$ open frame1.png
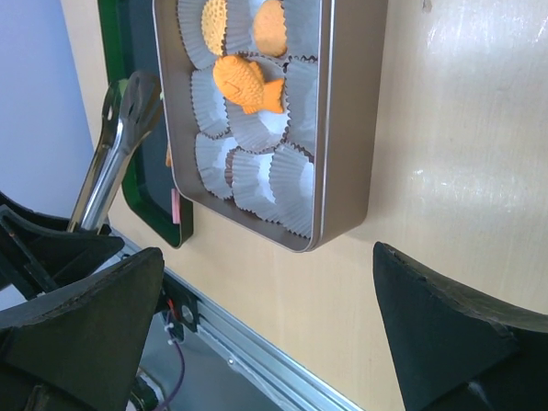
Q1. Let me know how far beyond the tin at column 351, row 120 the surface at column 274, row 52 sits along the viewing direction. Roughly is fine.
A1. Approx. 5 centimeters

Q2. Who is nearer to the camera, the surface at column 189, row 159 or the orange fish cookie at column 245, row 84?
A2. The orange fish cookie at column 245, row 84

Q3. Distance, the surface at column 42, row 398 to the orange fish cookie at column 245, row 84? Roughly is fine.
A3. Approx. 24 centimeters

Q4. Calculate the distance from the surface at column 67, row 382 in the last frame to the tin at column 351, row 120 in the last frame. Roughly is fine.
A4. Approx. 19 centimeters

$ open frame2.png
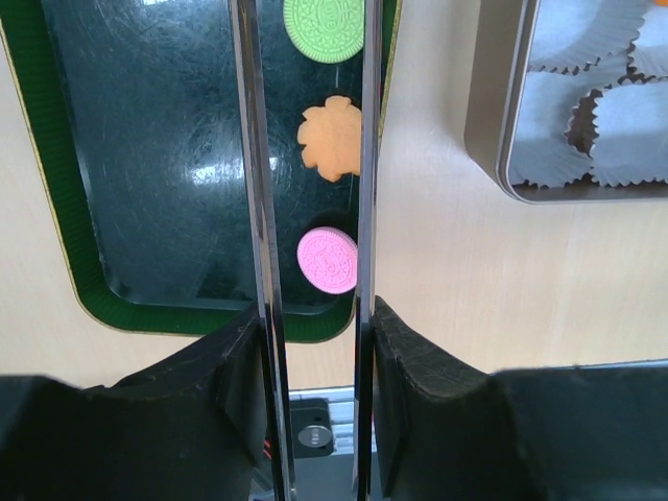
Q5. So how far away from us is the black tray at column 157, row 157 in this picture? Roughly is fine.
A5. Approx. 24 centimeters

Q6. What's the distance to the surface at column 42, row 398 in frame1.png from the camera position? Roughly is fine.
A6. Approx. 7 centimeters

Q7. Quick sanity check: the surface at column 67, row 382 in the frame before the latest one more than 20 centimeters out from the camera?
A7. No

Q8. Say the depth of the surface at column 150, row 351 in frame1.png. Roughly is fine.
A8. Approx. 79 centimeters

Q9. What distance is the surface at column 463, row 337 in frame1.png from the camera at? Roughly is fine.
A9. Approx. 7 centimeters

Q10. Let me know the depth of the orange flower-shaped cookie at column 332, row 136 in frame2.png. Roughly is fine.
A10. Approx. 21 centimeters

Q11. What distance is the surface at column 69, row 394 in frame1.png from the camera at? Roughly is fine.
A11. Approx. 8 centimeters

